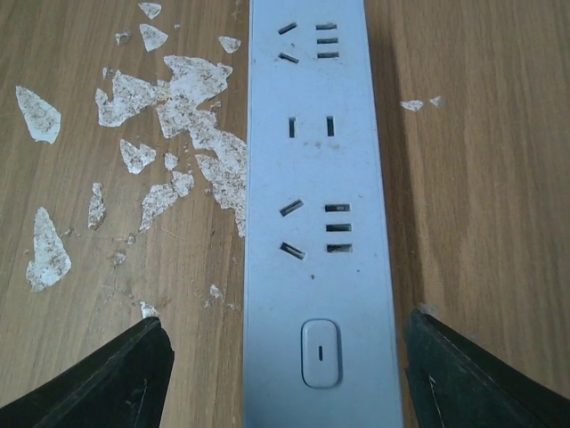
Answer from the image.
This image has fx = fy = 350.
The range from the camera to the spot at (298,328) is 97 mm.
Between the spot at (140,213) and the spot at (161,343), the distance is 68 mm.
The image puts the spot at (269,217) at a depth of 108 mm.
